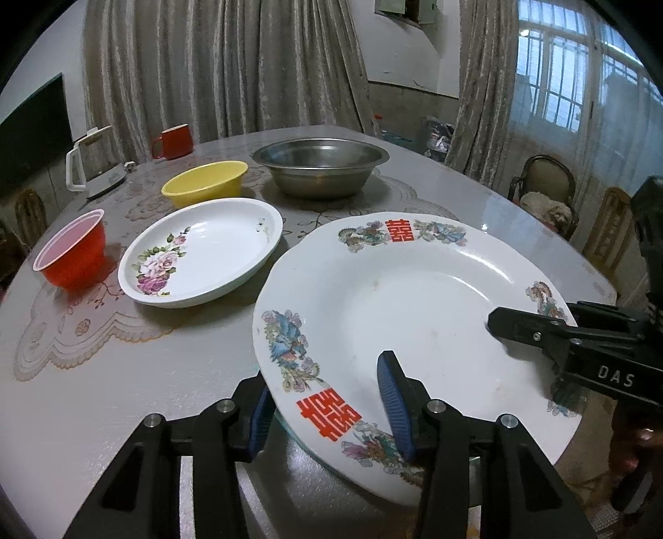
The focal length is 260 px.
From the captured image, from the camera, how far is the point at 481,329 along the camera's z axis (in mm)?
148

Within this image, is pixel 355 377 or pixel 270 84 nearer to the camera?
pixel 355 377

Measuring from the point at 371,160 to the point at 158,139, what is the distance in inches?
23.92

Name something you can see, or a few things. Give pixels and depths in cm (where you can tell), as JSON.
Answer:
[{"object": "white kettle", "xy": [93, 162]}, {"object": "red mug", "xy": [174, 141], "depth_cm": 50.6}, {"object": "yellow bowl", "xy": [205, 189], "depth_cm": 24.3}, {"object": "steel bowl", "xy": [321, 166]}, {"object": "white flowered plate", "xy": [203, 249], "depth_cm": 21.8}, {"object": "round table", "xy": [124, 373], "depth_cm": 12.8}]

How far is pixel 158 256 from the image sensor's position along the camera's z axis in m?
0.207

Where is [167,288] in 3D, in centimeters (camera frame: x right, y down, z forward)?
(-13.3, -0.1, 17.8)

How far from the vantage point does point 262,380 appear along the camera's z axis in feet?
0.307

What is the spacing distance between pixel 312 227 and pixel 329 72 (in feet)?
5.798

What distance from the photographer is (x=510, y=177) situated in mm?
1691

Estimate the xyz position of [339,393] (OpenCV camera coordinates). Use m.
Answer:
(0.005, 0.045, 0.104)

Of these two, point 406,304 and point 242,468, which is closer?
point 242,468

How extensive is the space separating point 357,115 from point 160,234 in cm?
178.9

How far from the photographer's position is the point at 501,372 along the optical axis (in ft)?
0.407

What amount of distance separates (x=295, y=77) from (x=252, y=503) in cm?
204.5

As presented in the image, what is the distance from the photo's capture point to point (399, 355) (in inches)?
5.41

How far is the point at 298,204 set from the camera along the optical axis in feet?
0.964

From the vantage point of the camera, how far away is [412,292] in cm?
16.9

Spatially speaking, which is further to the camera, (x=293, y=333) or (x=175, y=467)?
(x=293, y=333)
